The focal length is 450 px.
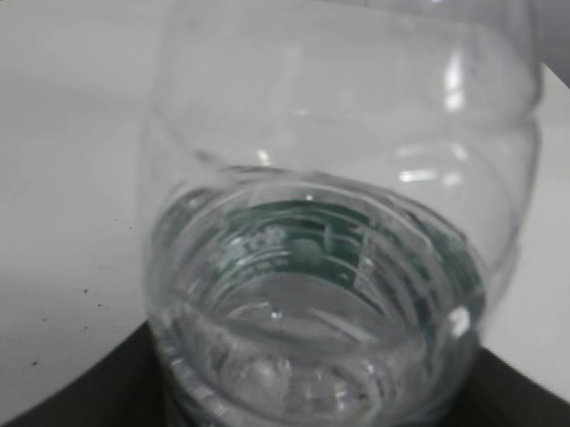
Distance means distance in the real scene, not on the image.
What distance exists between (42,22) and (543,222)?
387 millimetres

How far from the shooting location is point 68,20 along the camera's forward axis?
369 millimetres

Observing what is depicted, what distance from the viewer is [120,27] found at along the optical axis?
1.213ft

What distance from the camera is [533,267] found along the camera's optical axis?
20.8cm

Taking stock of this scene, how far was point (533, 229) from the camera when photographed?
0.751 ft

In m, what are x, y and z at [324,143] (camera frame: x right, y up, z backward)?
(0.024, 0.043, -0.274)

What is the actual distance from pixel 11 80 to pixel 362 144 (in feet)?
0.754

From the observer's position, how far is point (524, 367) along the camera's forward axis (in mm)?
170

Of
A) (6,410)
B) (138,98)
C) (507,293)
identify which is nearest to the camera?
(6,410)

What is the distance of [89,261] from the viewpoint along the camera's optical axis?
0.189 meters

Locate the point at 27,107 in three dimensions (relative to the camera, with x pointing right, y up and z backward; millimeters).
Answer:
(-155, 64, -271)

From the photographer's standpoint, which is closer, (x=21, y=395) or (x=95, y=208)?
(x=21, y=395)

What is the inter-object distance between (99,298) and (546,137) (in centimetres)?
28.1

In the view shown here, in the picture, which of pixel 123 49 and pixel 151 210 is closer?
pixel 151 210

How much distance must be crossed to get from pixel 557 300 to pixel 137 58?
0.306 meters

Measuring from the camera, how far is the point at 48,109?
0.271m

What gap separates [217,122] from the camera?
278mm
